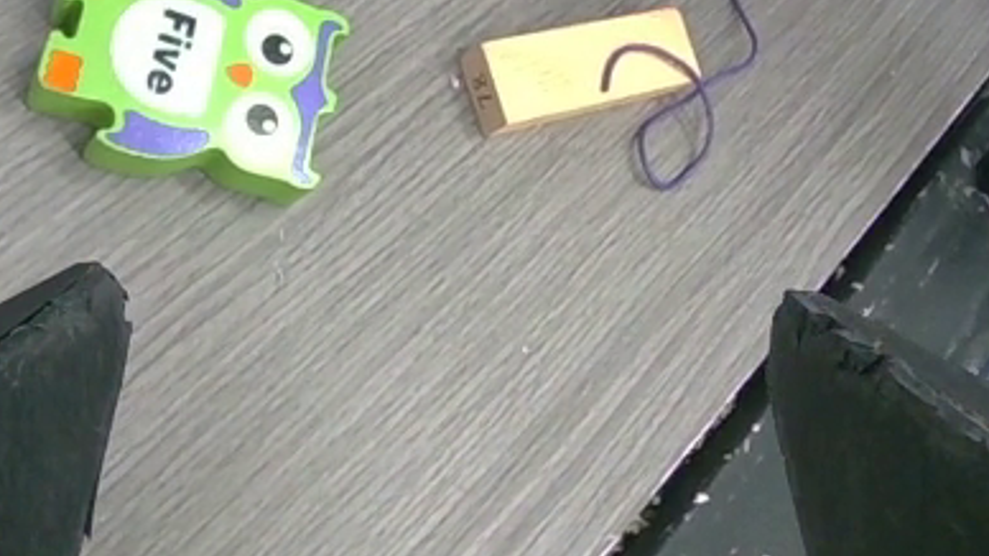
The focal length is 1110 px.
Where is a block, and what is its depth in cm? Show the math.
Pixel: (531, 72)
Edges: (569, 26), (589, 111)
Apparent size = sqrt((589 - 569)^2 + (111 - 26)^2) = 87 px
Physical size: about 2.5 cm
Distance = focal length * physical size / apparent size = 1110 * 2.5 / 87 = 31.9 cm
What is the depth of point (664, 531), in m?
0.317
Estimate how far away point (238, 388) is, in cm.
26.7
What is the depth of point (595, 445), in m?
0.310
